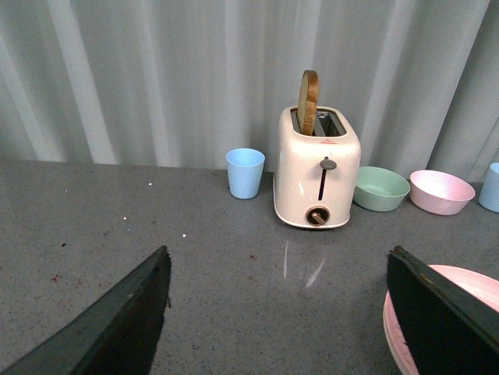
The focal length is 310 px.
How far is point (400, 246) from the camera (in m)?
0.54
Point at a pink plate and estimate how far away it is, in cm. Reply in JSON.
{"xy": [477, 284], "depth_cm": 43.0}
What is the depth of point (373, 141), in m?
0.72
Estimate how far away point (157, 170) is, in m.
0.74
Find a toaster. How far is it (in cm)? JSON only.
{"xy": [317, 164], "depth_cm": 48.2}
